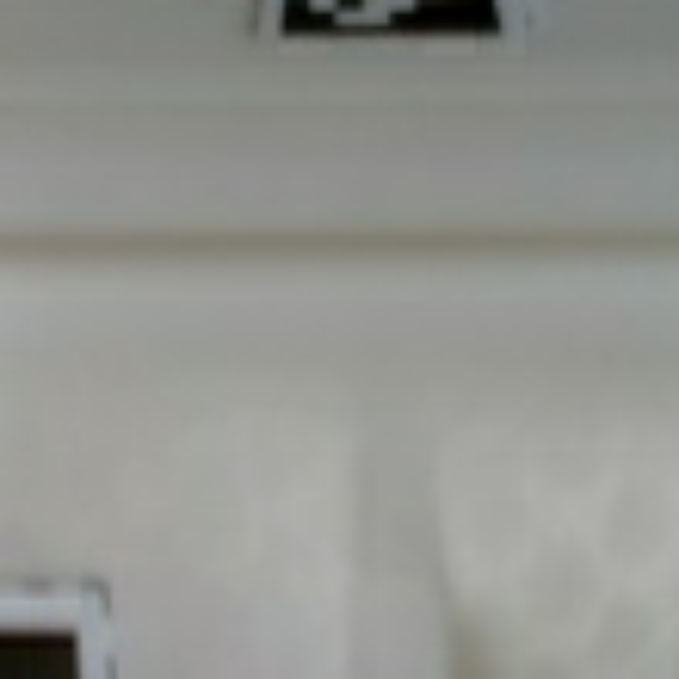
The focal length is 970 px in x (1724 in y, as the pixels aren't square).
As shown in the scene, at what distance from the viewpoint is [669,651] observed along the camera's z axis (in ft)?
0.27

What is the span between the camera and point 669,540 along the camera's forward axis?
0.258 ft

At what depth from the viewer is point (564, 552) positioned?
7.9cm

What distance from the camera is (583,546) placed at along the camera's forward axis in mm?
79
